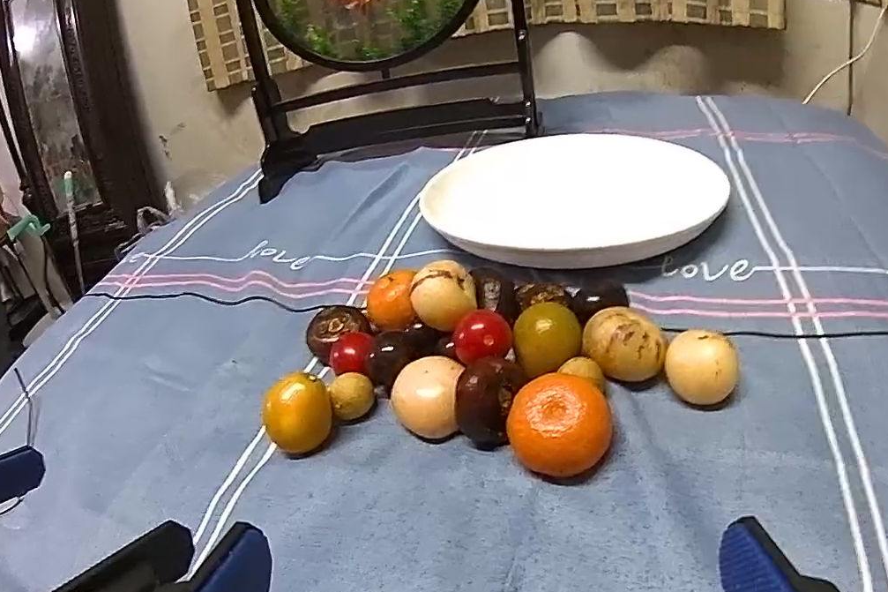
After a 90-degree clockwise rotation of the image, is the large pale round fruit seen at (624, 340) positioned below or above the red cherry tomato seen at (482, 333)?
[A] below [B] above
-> [A]
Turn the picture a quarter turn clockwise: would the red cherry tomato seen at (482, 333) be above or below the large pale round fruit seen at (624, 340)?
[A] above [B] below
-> [A]
